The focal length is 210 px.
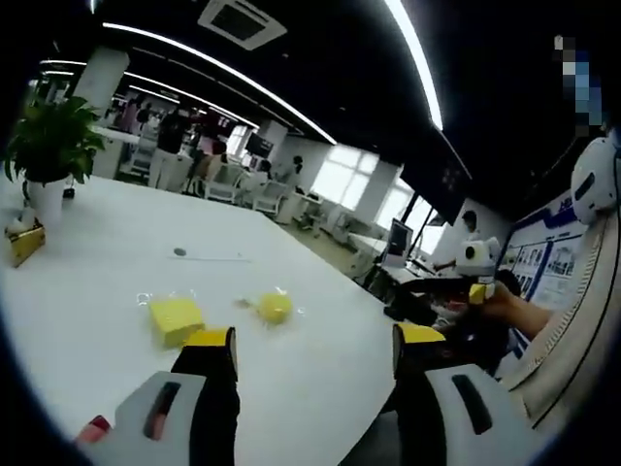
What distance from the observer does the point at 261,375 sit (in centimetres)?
27.8

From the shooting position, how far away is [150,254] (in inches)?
15.62

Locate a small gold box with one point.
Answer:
(25, 241)

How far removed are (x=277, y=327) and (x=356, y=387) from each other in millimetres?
218

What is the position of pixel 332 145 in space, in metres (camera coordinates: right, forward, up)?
(0.553, 5.833, 2.679)

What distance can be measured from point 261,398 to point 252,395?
1.4cm

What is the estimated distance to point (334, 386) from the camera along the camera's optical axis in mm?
312

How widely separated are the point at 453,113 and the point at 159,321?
324.9cm

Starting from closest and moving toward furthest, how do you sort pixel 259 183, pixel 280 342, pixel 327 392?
pixel 327 392, pixel 280 342, pixel 259 183

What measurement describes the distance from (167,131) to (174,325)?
2672mm

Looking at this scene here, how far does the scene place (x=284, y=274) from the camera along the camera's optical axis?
0.685m

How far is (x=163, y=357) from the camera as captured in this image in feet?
0.669

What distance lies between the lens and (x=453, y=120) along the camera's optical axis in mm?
2098

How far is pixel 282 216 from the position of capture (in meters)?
4.421

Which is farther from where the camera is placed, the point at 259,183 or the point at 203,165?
the point at 259,183

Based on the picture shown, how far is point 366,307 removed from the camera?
2.341 ft

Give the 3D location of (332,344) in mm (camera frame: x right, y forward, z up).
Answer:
(44, 443, -265)
